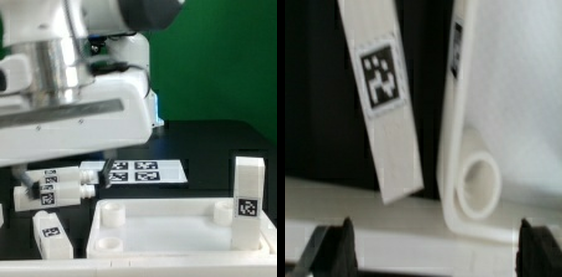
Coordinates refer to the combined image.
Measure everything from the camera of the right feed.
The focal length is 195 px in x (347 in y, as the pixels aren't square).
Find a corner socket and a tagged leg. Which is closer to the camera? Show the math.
Corner socket: pixel (477, 186), depth ≈ 16.7 cm
Tagged leg: pixel (384, 105), depth ≈ 13.0 cm
Depths: 13.0 < 16.7
Answer: tagged leg
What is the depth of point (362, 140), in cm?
16.3
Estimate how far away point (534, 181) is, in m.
0.186
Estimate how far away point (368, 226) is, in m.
0.150
